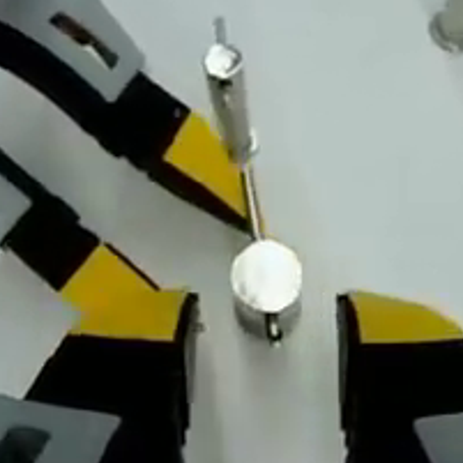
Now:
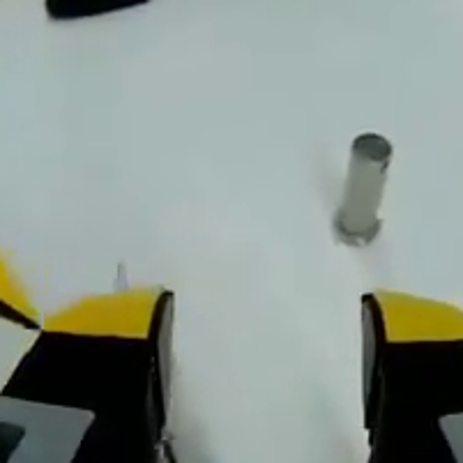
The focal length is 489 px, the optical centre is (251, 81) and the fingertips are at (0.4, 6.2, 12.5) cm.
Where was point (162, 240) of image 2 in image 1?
[255, 17]
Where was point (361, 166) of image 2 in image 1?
out of view
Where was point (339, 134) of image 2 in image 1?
out of view
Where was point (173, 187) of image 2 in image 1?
out of view
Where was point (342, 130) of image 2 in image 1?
out of view
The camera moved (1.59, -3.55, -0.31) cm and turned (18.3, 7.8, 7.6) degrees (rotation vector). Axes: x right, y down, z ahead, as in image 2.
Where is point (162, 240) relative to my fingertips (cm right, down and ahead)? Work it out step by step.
In image 1: (255, 17)
Lens distortion: too large to triangulate
Depth ~ 25.4 cm
Right of the camera ~ -4.9 cm
Down from the camera ~ 8.7 cm
Offset = (right, down, depth) - fingertips = (-4.9, 8.7, 25.4) - (0.4, 6.2, 12.5) = (-5.3, 2.5, 12.9) cm
Is that point where the fingertips would close? no
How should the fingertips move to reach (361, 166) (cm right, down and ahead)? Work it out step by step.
In image 1: out of view, so can't triangulate
Depth ~ 21.6 cm
Right of the camera ~ 5.0 cm
Down from the camera ~ 3.9 cm
Offset = (right, down, depth) - fingertips = (5.0, 3.9, 21.6) - (0.4, 6.2, 12.5) = (4.6, -2.3, 9.1) cm
Is that point where the fingertips would close? no
